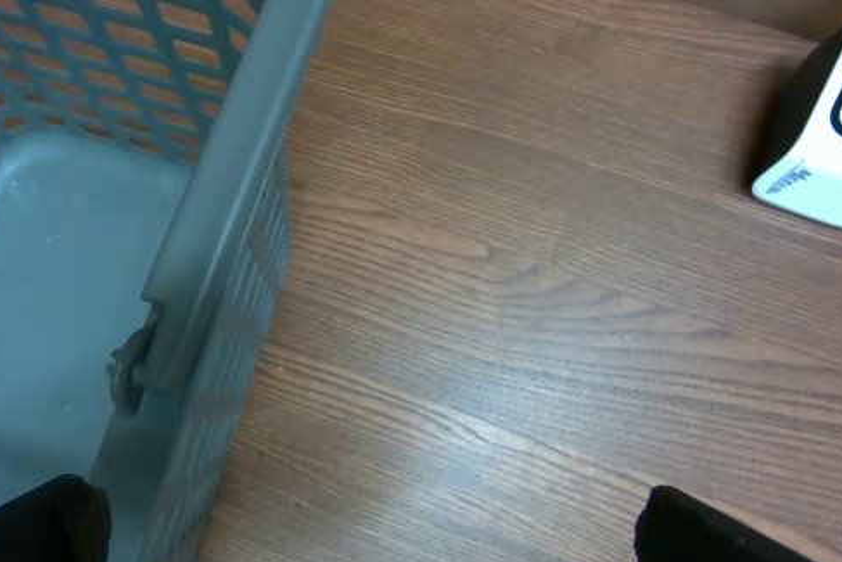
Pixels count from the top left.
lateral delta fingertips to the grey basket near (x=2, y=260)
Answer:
Left 0.255 metres.
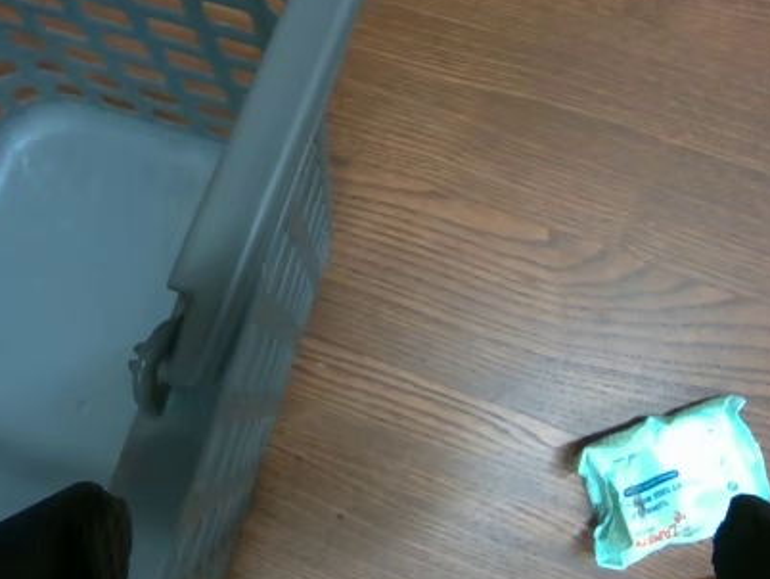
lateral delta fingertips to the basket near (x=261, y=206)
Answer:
Left 0.039 metres.
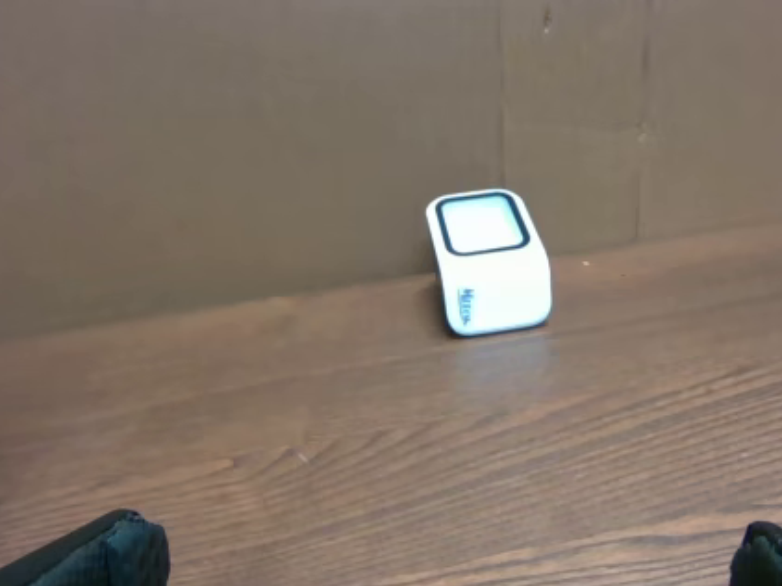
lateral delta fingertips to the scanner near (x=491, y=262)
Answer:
Right 0.040 metres.
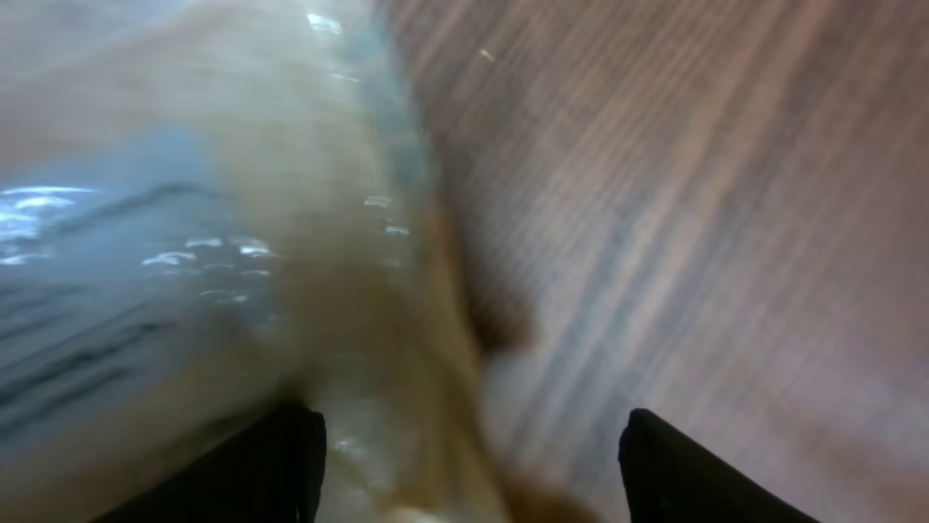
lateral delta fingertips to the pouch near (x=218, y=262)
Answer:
Left 0.049 metres.
